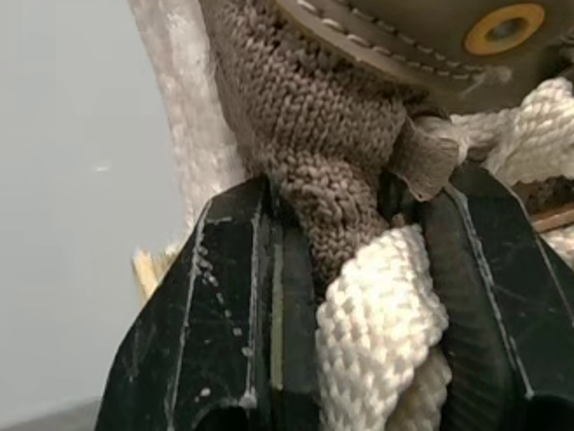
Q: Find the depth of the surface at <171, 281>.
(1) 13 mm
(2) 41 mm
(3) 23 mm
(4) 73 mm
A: (4) 73 mm
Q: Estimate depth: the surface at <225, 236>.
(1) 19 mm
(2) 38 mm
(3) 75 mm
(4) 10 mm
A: (3) 75 mm
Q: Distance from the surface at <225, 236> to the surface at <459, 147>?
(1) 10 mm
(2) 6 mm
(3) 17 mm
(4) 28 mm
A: (4) 28 mm
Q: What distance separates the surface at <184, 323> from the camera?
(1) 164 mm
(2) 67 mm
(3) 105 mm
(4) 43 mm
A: (2) 67 mm
